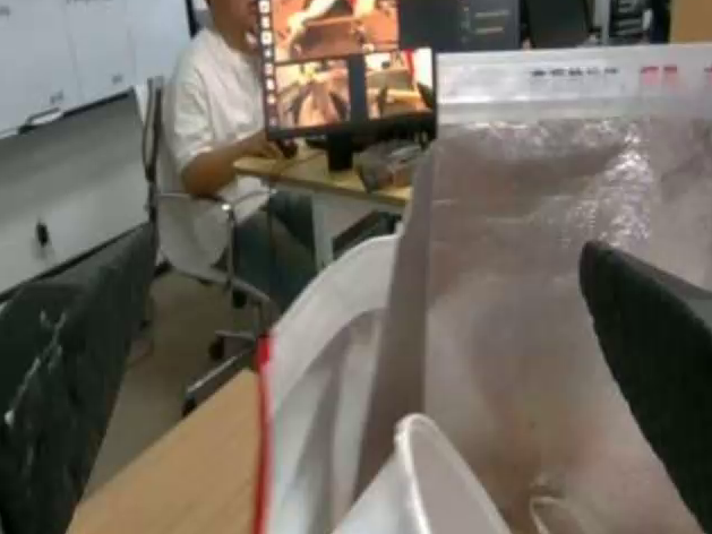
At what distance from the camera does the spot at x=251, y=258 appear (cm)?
186.8 cm

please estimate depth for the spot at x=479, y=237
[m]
0.365 m

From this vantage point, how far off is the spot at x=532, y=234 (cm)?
35.8 cm

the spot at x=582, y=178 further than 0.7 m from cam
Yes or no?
No

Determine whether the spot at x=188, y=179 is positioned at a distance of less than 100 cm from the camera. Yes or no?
No

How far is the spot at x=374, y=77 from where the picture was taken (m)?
1.308 m

